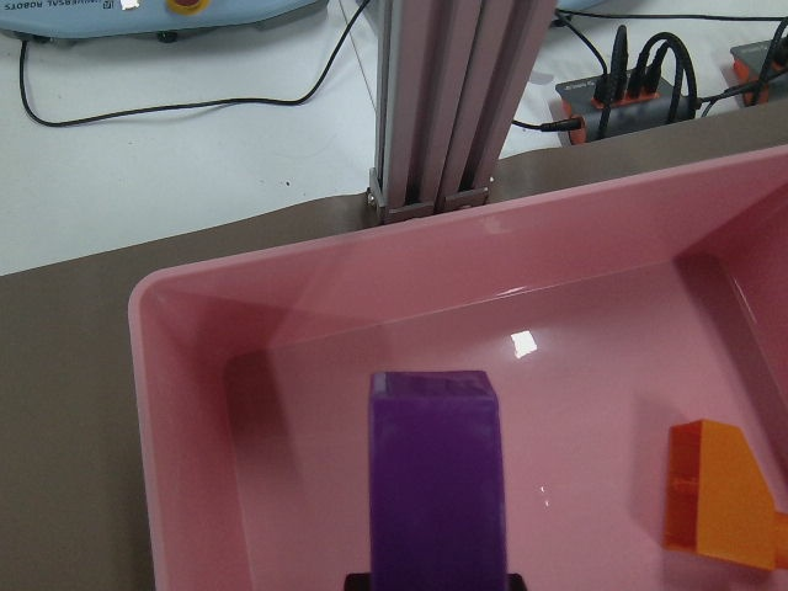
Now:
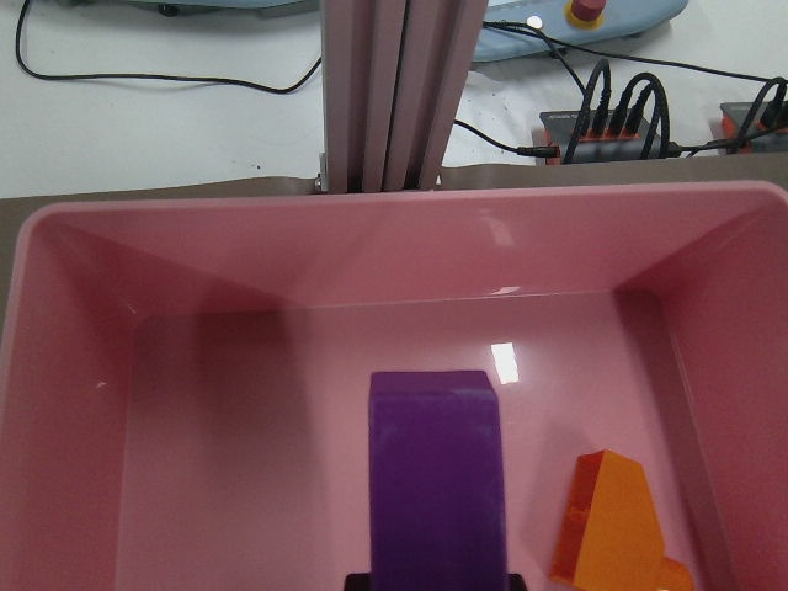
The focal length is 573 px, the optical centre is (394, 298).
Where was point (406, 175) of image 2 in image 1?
[462, 177]
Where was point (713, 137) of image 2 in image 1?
[727, 82]
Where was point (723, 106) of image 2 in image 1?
[733, 50]
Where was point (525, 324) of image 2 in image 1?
[595, 306]
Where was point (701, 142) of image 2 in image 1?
[719, 91]
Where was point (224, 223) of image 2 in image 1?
[316, 262]
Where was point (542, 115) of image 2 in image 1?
[558, 86]
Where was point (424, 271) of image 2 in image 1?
[497, 272]
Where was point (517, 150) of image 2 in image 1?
[541, 127]
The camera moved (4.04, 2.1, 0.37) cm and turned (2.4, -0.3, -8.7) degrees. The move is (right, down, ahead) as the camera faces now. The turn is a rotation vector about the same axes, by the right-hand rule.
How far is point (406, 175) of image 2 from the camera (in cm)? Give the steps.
In image 1: (462, 177)
Lens distortion: small
With the camera's turn undone = (462, 177) rotated by (-2.4, 0.3, 8.7) degrees = (480, 213)
Disparity in x = 480 - 406 = 74 px
Pixels from centre = 480 - 394 = 86 px
Depth = (focal length · move right - pixels from centre · move ahead) / disparity = (573 · 4.04 - 86 · 0.37) / 74 = (2314.92 - 31.82) / 74 = 2283.1 / 74 = 30.9 cm
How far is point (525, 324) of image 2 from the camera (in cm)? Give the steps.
In image 1: (595, 306)
Lens distortion: small
With the camera's turn undone = (595, 306) rotated by (-2.4, 0.3, 8.7) degrees = (594, 361)
Disparity in x = 594 - 525 = 69 px
Pixels from centre = 594 - 394 = 200 px
Depth = (focal length · move right - pixels from centre · move ahead) / disparity = (573 · 4.04 - 200 · 0.37) / 69 = (2314.92 - 74) / 69 = 2240.92 / 69 = 32.5 cm
